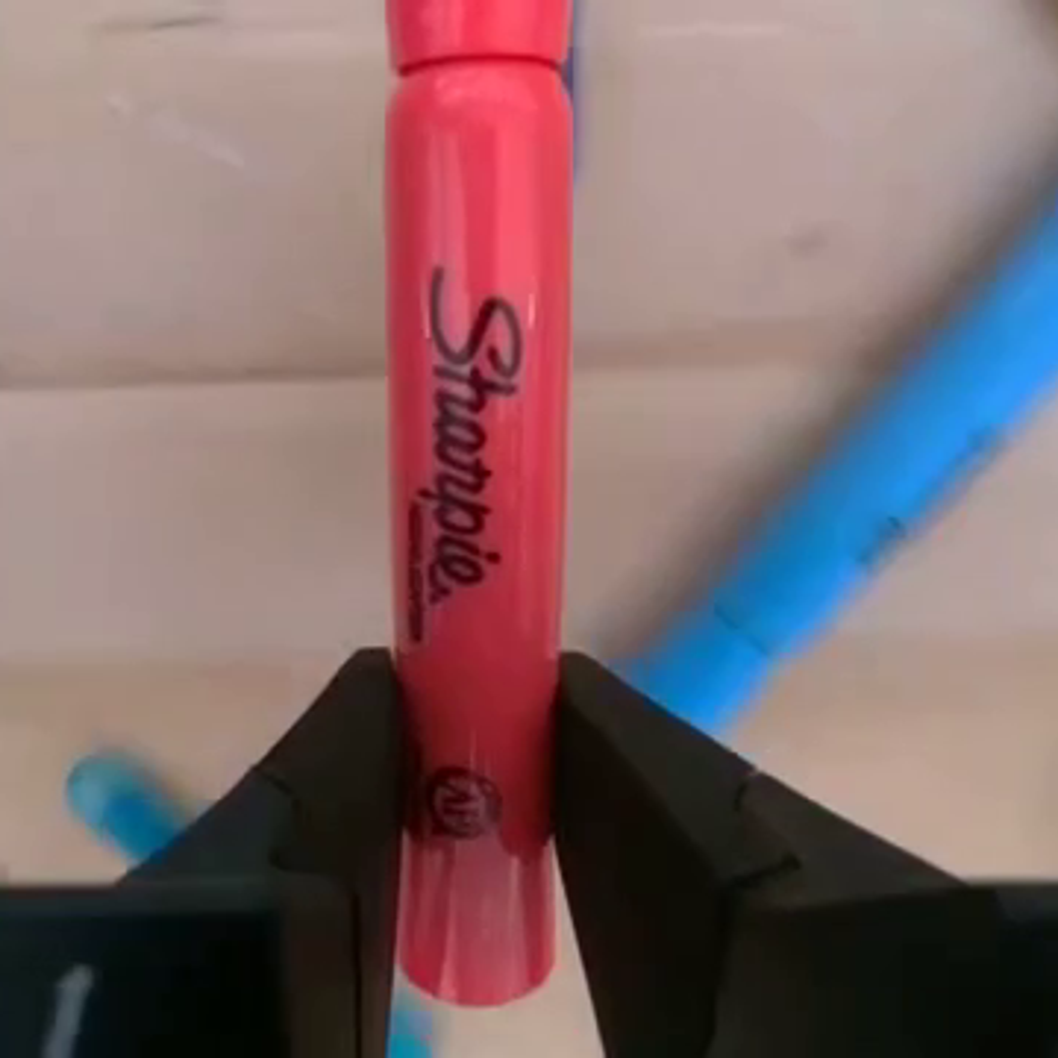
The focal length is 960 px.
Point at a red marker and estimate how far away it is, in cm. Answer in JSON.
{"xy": [480, 130], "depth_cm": 8.1}
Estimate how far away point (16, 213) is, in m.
0.139
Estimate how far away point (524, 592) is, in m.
0.090
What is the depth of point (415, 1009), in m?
0.189
